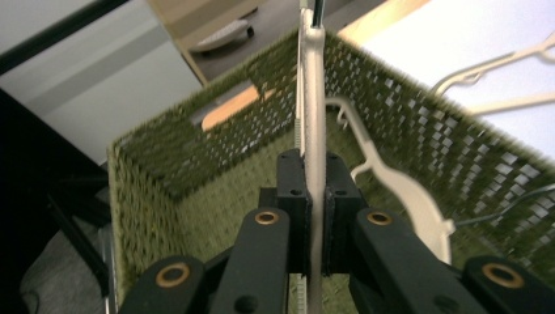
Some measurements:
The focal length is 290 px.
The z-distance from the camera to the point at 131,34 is 46.2 in.
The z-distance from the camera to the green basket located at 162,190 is 13.8 in.
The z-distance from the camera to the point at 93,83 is 47.9 in.
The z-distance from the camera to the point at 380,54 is 16.7 in.
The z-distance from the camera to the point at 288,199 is 3.2 in.
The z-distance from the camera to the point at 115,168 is 10.7 in.
